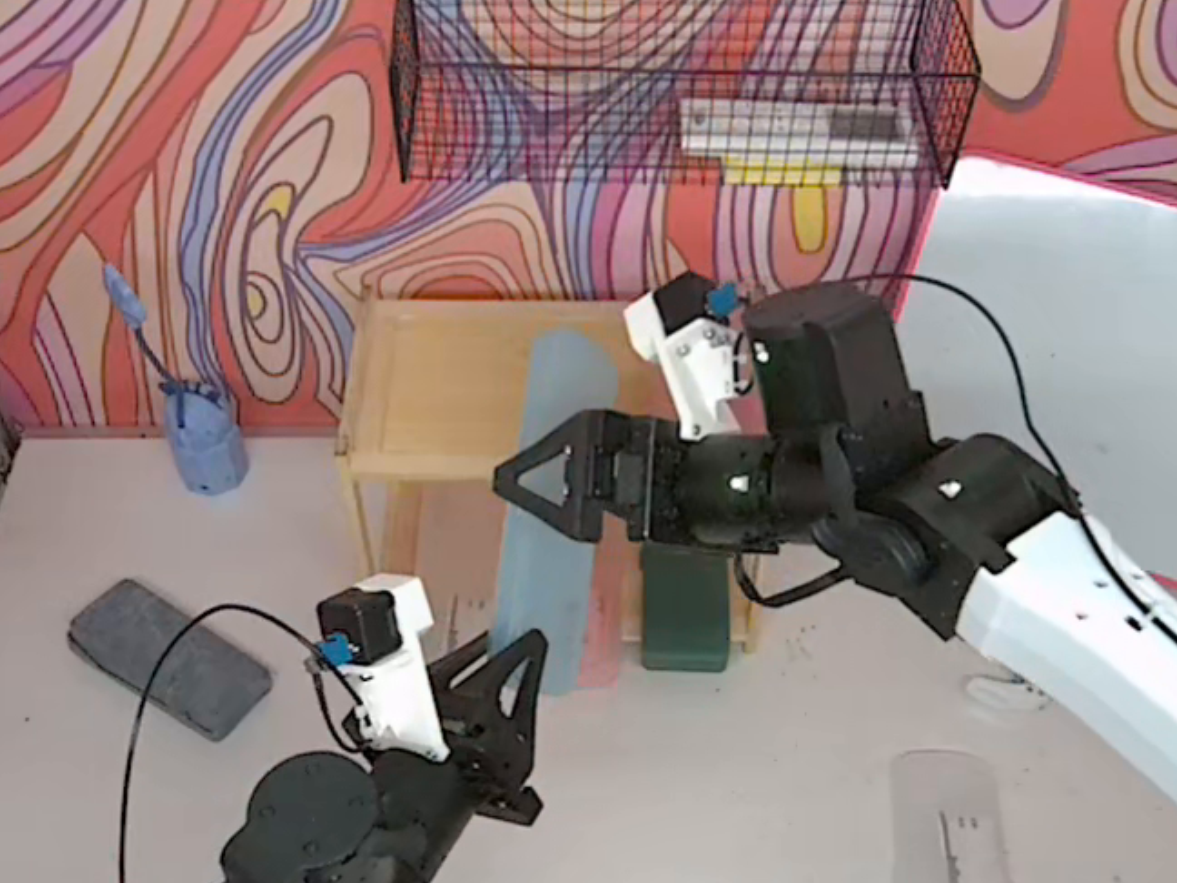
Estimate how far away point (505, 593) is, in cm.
74.5
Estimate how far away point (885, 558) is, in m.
0.575
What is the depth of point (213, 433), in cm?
113.1
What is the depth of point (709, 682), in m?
1.054
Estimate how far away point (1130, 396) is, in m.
0.971
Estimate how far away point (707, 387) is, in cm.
71.1
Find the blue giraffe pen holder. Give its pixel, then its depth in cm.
(209, 449), 114.7 cm
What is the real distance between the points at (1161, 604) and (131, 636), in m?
0.783
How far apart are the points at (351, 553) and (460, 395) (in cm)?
14.1
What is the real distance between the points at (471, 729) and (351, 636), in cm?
7.8
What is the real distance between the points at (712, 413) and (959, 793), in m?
0.436
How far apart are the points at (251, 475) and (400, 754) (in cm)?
59.6
